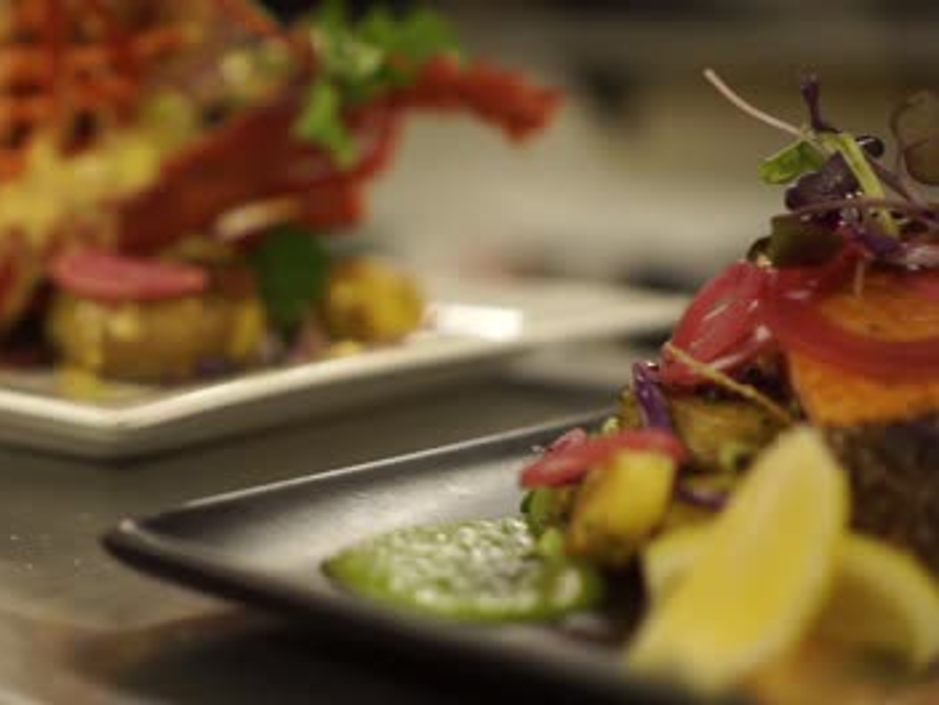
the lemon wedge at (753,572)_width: 2.6 cm
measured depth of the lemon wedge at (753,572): 51.6 cm
